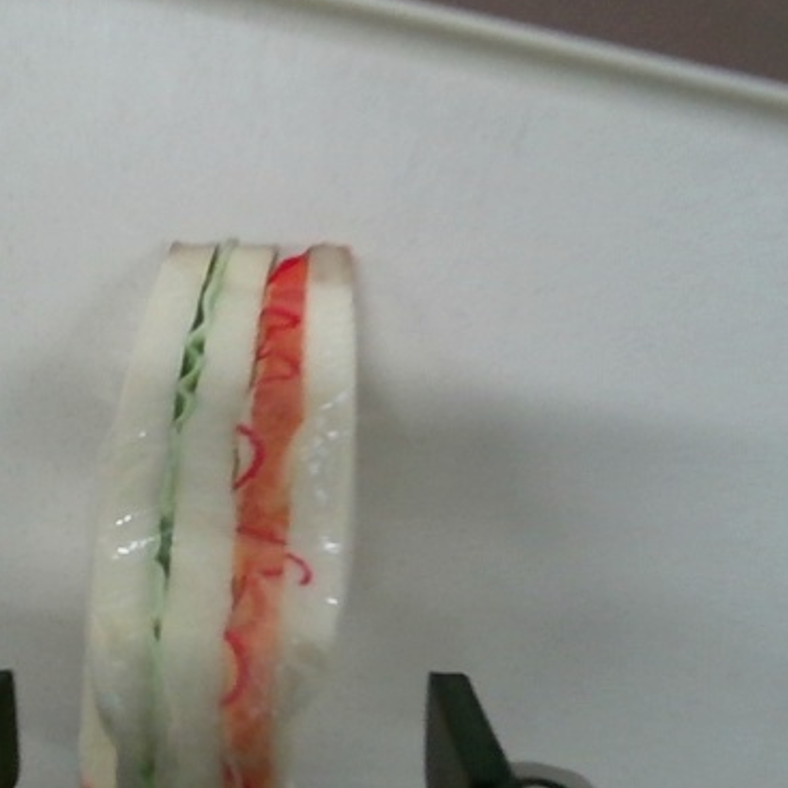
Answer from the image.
[INFO] fingertip distance (the sandwich) (centimetres): 3.1
